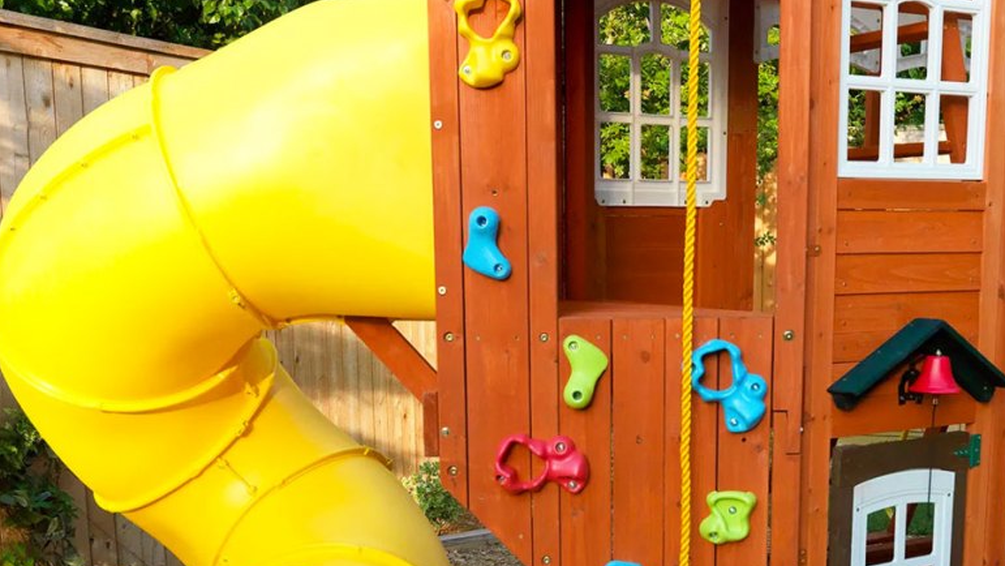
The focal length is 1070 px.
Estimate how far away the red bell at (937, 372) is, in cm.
316.4
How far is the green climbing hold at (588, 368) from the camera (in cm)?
302.1
